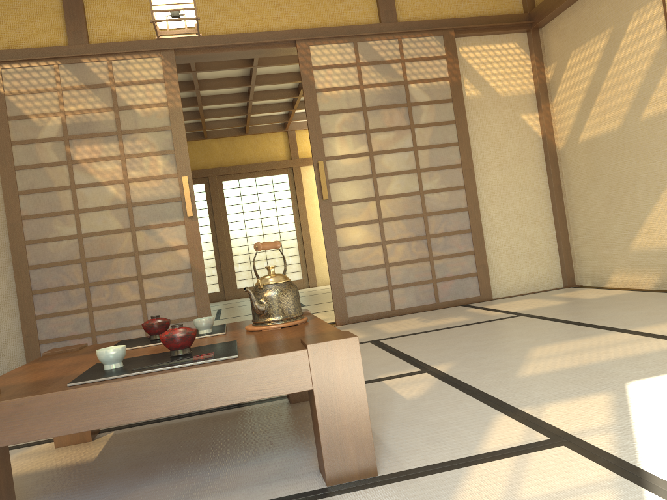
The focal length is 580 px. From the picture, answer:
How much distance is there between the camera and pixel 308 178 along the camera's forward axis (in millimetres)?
10611

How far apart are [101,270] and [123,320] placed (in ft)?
1.31

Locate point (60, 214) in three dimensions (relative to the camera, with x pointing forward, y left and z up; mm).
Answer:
(4185, 1980, 257)

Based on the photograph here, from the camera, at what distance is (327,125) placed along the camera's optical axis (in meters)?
4.56

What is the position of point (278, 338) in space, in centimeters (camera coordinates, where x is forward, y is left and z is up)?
(168, 16, -26)

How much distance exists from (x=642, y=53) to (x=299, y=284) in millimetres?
7429

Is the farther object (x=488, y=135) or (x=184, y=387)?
(x=488, y=135)

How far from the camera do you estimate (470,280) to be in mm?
4733

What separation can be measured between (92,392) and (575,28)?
4.51 metres

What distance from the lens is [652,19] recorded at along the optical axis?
3.74m

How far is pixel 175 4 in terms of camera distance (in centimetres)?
285

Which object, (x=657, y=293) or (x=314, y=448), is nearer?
(x=314, y=448)

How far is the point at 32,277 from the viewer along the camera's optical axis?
4.14m

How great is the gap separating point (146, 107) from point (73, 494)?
130 inches

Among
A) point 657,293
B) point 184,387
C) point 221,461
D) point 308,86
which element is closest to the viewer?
point 184,387

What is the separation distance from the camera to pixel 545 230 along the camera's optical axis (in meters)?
4.97

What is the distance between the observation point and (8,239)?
4219 mm

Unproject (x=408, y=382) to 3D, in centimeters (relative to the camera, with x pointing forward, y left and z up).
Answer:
(234, -31, -54)

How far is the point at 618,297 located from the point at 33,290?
4.06m

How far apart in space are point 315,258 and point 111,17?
21.8ft

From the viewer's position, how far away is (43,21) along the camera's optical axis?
4.31 meters

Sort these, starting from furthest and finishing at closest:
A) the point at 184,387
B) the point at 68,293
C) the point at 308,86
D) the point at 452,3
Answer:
the point at 452,3, the point at 308,86, the point at 68,293, the point at 184,387
